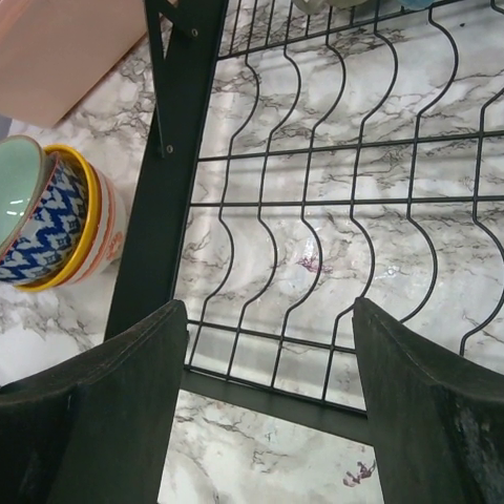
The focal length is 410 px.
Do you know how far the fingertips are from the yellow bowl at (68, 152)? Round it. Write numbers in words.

twenty-seven centimetres

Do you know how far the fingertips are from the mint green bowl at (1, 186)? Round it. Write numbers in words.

thirty-two centimetres

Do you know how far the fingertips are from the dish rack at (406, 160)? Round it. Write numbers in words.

seventeen centimetres

